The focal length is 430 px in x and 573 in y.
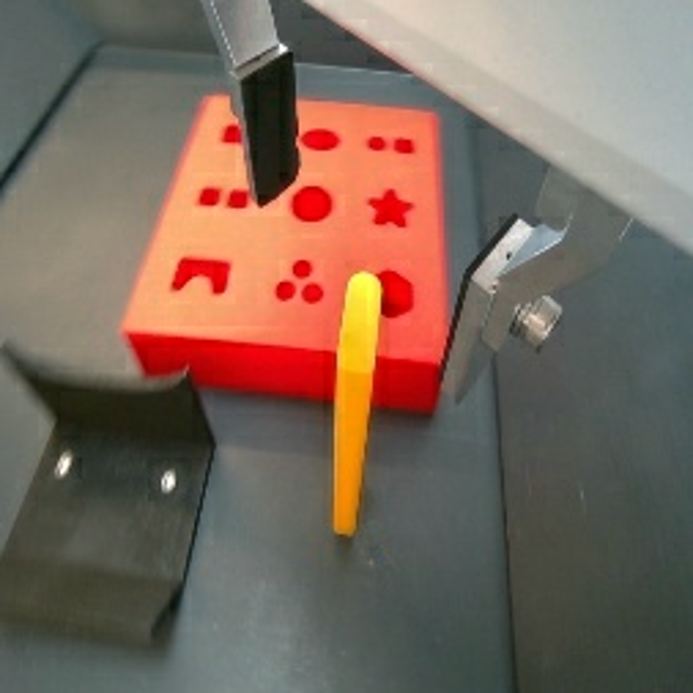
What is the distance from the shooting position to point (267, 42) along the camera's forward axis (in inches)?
5.34

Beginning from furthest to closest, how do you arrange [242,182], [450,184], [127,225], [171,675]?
[450,184], [127,225], [242,182], [171,675]

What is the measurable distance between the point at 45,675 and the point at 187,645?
8.2 cm

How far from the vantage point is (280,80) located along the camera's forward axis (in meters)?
0.142

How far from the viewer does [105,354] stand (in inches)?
13.53

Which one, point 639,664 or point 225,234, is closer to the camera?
point 639,664

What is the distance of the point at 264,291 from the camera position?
0.312m

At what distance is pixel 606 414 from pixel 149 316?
30.4 centimetres

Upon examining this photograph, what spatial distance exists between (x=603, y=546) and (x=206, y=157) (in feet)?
1.213

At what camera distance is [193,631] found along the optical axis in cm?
25.7

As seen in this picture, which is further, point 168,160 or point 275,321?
point 168,160

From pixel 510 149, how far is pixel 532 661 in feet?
1.116

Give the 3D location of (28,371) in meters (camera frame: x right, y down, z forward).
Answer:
(-0.200, 0.012, 0.261)

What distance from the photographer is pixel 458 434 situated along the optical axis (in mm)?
322

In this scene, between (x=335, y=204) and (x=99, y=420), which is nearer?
(x=99, y=420)

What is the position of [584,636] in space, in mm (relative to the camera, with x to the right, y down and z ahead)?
(126, 116, 227)

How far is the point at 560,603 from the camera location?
0.795 ft

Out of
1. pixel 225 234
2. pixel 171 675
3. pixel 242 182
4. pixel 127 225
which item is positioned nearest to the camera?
pixel 171 675

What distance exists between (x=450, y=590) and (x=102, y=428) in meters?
0.255

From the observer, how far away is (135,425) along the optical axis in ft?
0.965

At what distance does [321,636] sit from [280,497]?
73 millimetres

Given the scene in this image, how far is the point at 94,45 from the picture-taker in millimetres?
554

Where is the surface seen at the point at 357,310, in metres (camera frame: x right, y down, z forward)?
(0.004, -0.011, 0.176)
